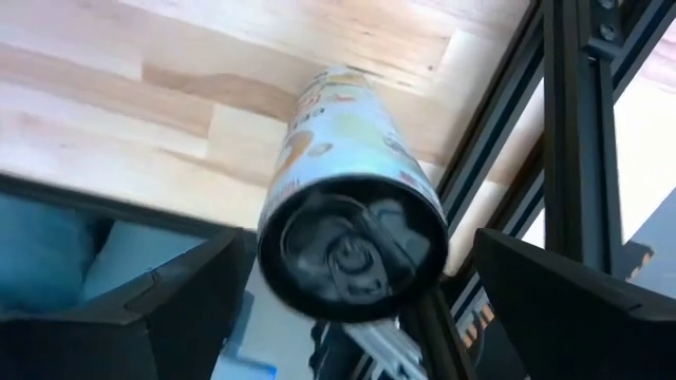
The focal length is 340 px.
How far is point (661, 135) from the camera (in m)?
0.24
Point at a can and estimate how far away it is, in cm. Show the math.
Position in the image: (353, 230)
Opposite edges: (258, 253), (415, 159)
Size in pixels = sqrt((415 - 258)^2 + (253 - 159)^2) = 183 px
Physical size ≈ 5.5 cm
Distance from the camera = focal length * physical size / size in pixels = 340 * 5.5 / 183 = 10.2 cm
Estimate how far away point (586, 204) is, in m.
0.14
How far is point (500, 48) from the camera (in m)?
0.22
